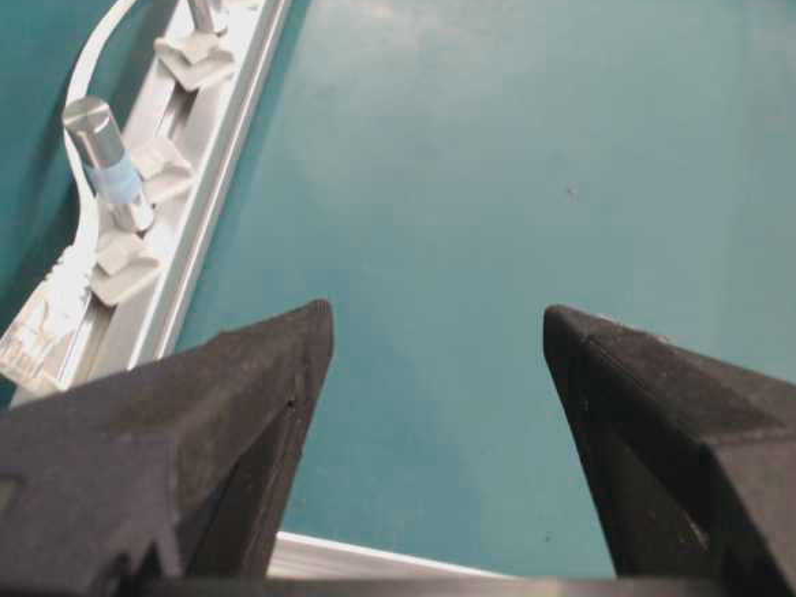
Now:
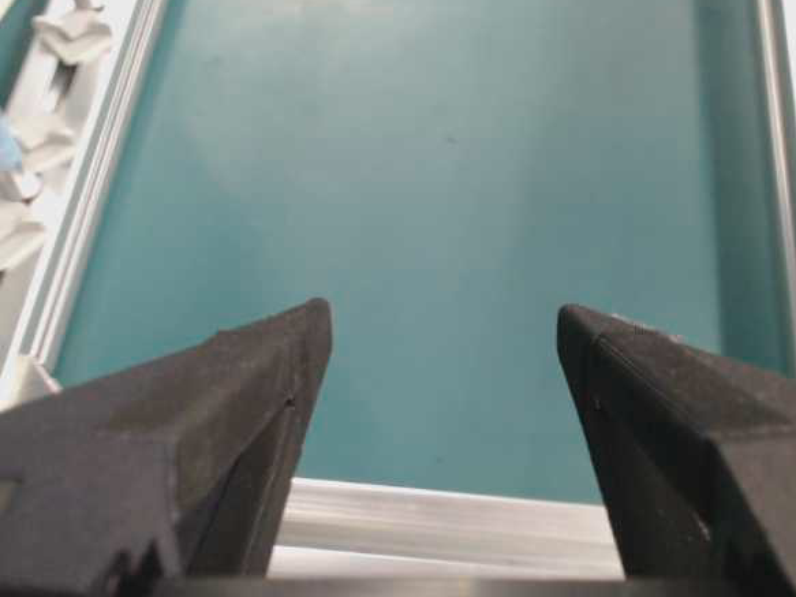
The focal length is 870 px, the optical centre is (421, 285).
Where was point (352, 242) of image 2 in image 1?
[462, 294]
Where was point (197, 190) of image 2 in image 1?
[305, 226]
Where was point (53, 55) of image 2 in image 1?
[172, 78]
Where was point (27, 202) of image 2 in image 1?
[142, 235]
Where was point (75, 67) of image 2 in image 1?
[195, 94]
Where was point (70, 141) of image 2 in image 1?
[187, 173]
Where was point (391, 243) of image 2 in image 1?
[502, 298]
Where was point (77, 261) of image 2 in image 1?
[183, 296]
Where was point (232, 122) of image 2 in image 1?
[344, 156]
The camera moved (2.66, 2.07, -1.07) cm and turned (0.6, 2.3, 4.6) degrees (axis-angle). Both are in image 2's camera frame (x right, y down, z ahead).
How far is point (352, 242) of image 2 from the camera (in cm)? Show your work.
Same point in image 1: (462, 294)
Lens distortion: small
Without the rotation = (462, 294) rotated by (-0.6, -2.3, -4.6) degrees = (428, 301)
Disparity in x = 428 - 352 = 76 px
Pixels from centre = 428 - 421 = 7 px
Depth = (focal length * move right - pixels from centre * move ahead) / disparity = (870 * 2.66 - 7 * (-1.07)) / 76 = (2314.2 - (-7.49)) / 76 = 2321.69 / 76 = 30.5 cm
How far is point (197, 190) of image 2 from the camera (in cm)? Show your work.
Same point in image 1: (305, 226)
Lens distortion: small
Without the rotation = (305, 226) rotated by (-0.6, -2.3, -4.6) degrees = (265, 246)
Disparity in x = 265 - 197 = 68 px
Pixels from centre = 265 - 421 = -156 px
Depth = (focal length * move right - pixels from centre * move ahead) / disparity = (870 * 2.66 - (-156) * (-1.07)) / 68 = (2314.2 - 166.92) / 68 = 2147.28 / 68 = 31.6 cm
